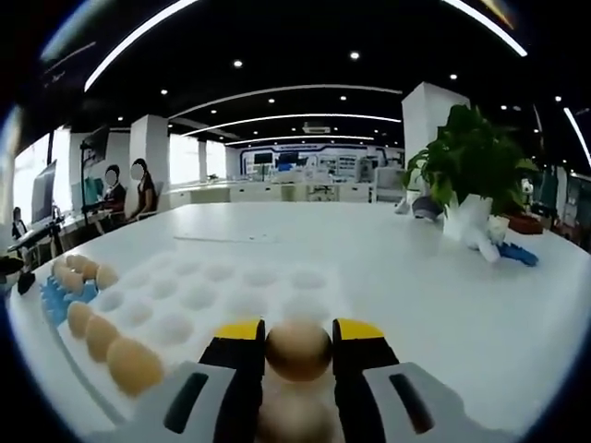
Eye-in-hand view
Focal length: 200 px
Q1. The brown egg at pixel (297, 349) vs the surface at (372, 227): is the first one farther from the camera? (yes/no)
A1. no

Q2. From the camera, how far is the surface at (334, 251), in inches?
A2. The surface at (334, 251) sits about 14.7 in away.

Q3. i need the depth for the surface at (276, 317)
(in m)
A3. Estimated at 0.157 m.

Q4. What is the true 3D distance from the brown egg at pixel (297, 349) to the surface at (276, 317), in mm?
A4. Straight line: 78 mm.

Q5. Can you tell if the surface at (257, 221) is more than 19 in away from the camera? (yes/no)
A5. yes

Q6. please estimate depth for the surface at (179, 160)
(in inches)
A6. It's roughly 202.2 in from the lens.

